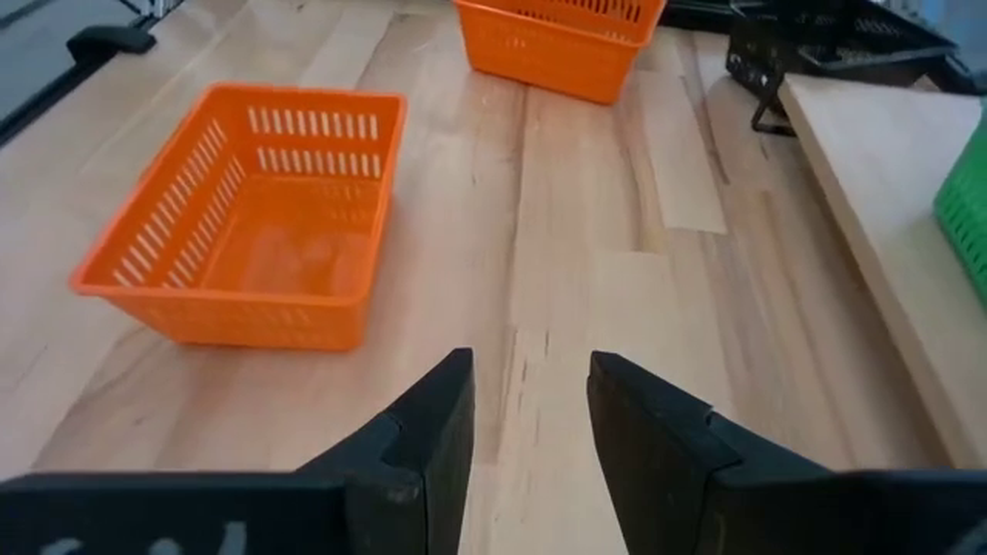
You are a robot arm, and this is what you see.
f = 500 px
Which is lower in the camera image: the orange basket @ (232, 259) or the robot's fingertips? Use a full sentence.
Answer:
The robot's fingertips are lower in the camera image.
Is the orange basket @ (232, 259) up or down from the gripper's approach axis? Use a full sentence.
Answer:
For pointing at the orange basket @ (232, 259), the required vertical shift in the tool frame is down.
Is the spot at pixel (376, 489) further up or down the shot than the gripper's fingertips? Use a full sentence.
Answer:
The spot at pixel (376, 489) is further down in the shot.
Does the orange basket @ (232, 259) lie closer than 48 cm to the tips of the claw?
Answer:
yes
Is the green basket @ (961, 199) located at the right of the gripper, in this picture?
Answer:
yes
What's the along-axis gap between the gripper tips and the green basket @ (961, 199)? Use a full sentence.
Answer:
The axial distance from the jaws to the green basket @ (961, 199) is 15.3 cm.
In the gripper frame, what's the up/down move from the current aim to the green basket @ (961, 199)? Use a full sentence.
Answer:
From the hand camera's perspective, the green basket @ (961, 199) is offset from the gripper centerline by 0.6 cm up.
